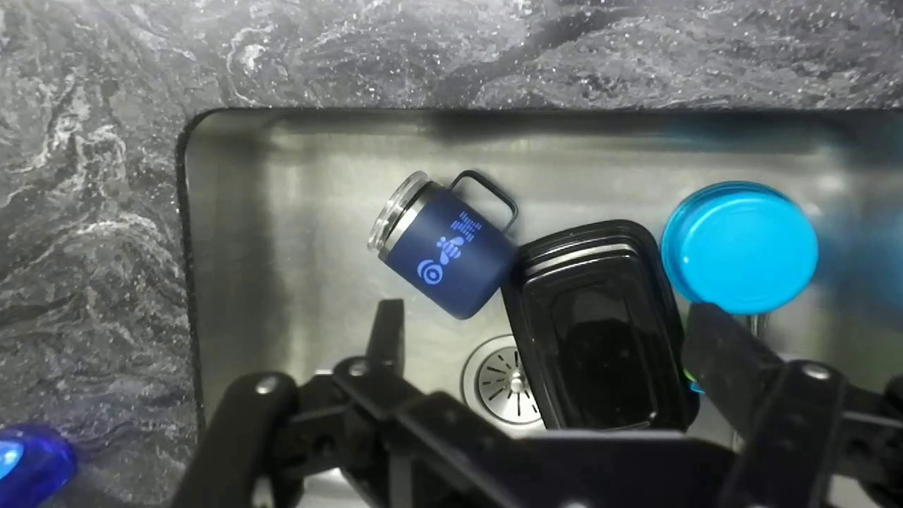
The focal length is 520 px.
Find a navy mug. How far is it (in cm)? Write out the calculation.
Pixel: (452, 261)
Opposite edges: (396, 190), (507, 276)
Size in the image = √((507 - 396)² + (276 - 190)²) = 140 px
Physical size ≈ 12.1 cm
Distance = focal length × physical size / size in the image = 520 × 12.1 / 140 = 44.9 cm
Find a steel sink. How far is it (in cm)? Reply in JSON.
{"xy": [318, 303], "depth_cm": 55.7}
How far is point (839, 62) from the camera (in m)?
0.31
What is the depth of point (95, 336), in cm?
45.5
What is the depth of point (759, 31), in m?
0.31
